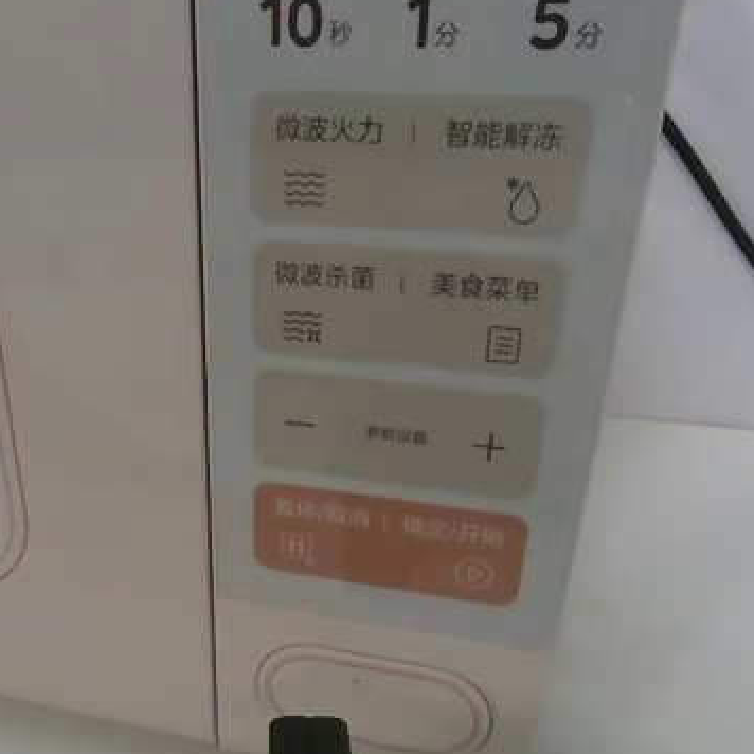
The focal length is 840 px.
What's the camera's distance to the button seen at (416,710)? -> approximately 20.1 cm
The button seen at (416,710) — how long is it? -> approximately 5.7 cm
